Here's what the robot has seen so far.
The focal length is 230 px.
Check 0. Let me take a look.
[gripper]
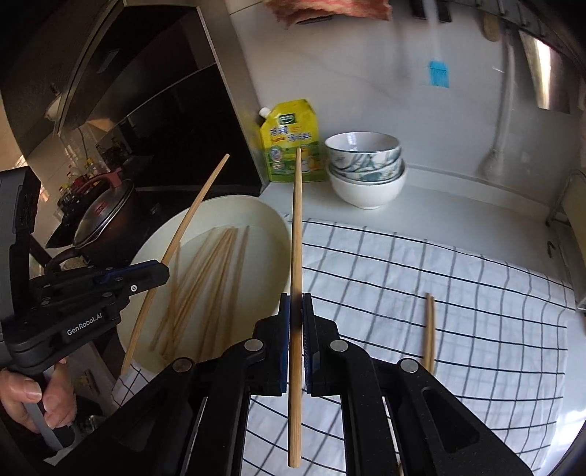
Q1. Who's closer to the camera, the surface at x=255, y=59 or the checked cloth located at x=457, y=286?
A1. the checked cloth located at x=457, y=286

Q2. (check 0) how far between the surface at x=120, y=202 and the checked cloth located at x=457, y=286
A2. 0.565 m

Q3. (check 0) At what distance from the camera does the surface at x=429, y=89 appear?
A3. 0.248 m

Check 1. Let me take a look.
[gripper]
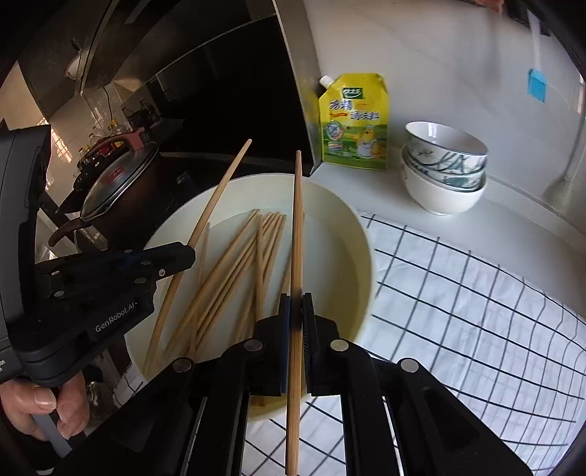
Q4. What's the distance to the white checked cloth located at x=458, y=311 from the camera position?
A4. 0.204 m

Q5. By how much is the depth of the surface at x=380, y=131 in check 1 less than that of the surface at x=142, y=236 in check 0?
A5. 0.056 m

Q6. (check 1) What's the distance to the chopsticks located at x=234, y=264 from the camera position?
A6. 0.277 m

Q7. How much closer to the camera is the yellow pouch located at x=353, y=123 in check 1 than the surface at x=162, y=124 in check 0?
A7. 0.094 m

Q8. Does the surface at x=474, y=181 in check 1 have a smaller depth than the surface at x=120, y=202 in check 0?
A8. yes

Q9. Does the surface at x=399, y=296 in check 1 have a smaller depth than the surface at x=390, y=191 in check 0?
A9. yes

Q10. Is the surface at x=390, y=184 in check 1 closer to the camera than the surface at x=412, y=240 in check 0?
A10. no

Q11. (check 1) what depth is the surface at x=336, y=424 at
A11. 0.171 m

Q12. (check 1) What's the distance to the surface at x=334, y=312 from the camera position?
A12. 0.221 m

